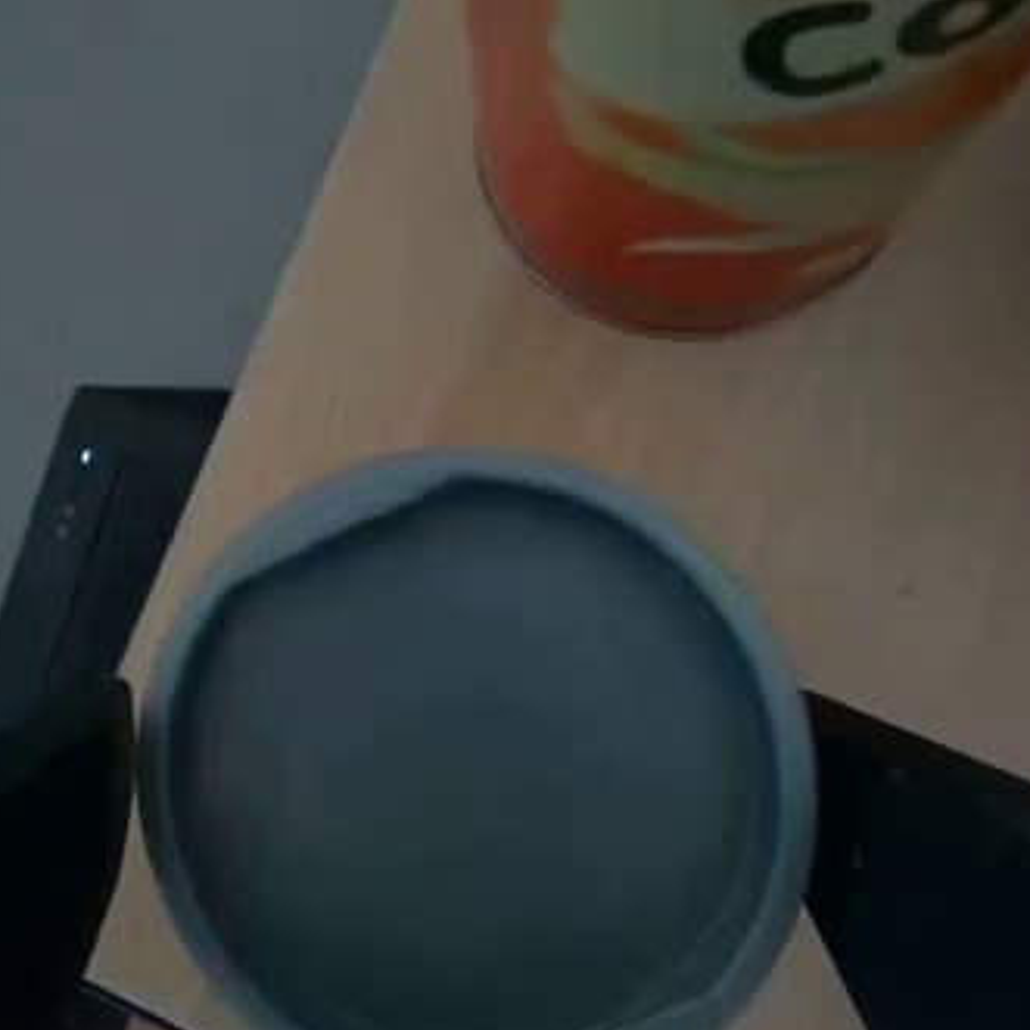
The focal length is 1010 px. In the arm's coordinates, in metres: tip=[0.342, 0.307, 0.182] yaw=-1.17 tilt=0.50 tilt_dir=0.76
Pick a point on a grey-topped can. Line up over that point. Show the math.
Grey-topped can: at (474, 760)
Spot straight below the gripper: (474, 742)
Error right in the image ~ 0.001 m
Error up in the image ~ -0.001 m
Image right, in the arm's axes = (cos(yaw), sin(yaw)) = (cos(-1.17), sin(-1.17)) = (0.390, -0.921)
Image up, in the arm's axes = (-sin(yaw), cos(yaw)) = (0.921, 0.390)
Move = error right * image right + error up * image up = 0.001 * (0.390, -0.921) + (-0.001) * (0.921, 0.390) = (-0.001, -0.001) m
New position = tip + move = (0.342, 0.307) + (-0.001, -0.001) = (0.341, 0.306) m
Distance to move = sqrt((-0.001)**2 + (-0.001)**2) = 0.001 m
Lined up to begin with (within 0.02 m)? 0.001 < 0.02, so yes
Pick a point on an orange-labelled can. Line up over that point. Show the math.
Orange-labelled can: at (729, 154)
Spot straight below the gripper: (474, 742)
Error right in the image ~ 0.028 m
Error up in the image ~ 0.060 m
Image right, in the arm's axes = (cos(yaw), sin(yaw)) = (cos(-1.17), sin(-1.17)) = (0.390, -0.921)
Image up, in the arm's axes = (-sin(yaw), cos(yaw)) = (0.921, 0.390)
Move = error right * image right + error up * image up = 0.028 * (0.390, -0.921) + 0.060 * (0.921, 0.390) = (0.066, -0.002) m
New position = tip + move = (0.342, 0.307) + (0.066, -0.002) = (0.408, 0.305) m
Distance to move = sqrt(0.066**2 + (-0.002)**2) = 0.066 m
Lined up to begin with (within 0.02 m)? 0.066 >= 0.02, so no
